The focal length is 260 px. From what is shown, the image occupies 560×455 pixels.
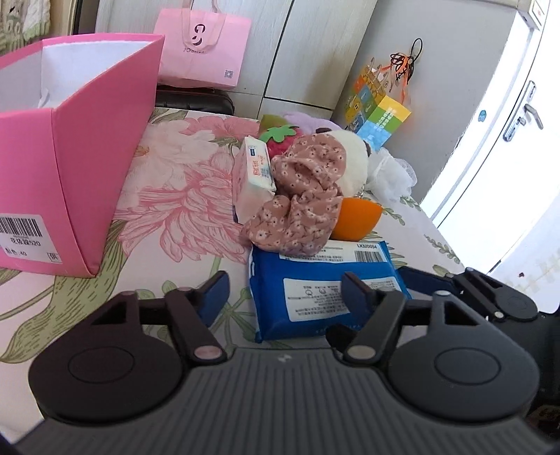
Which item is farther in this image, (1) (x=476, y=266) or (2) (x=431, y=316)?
(1) (x=476, y=266)

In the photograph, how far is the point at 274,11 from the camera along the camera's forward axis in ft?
2.401

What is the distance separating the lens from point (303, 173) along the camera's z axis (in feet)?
0.620

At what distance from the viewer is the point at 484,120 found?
1.635 ft

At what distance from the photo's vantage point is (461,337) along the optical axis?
0.056 meters

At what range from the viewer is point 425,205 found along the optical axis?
27.04 inches

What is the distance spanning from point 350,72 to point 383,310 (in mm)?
1173

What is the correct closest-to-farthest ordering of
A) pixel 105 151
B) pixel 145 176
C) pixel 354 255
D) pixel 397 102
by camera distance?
pixel 105 151 → pixel 354 255 → pixel 145 176 → pixel 397 102

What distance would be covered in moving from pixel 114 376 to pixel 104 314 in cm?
3.5

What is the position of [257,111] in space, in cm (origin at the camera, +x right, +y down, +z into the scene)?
(-10.5, -43.5, 102.5)

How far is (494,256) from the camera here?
3.413ft

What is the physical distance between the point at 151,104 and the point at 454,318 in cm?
35.8

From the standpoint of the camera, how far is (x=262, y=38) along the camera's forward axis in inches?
31.62

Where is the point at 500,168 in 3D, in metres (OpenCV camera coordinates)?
(0.704, -0.155, 0.613)

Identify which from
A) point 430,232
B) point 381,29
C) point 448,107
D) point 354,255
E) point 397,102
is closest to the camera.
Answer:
point 354,255

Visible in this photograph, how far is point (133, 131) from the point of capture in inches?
8.23

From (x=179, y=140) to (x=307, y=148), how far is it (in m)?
0.161

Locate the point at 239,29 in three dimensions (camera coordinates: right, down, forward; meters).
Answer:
(-0.139, -0.604, 0.681)

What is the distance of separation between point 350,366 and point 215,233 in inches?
6.10

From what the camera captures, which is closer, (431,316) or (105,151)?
(431,316)

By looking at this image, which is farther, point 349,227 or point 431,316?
point 349,227

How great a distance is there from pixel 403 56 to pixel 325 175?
0.765 m

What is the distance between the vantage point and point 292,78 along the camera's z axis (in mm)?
958
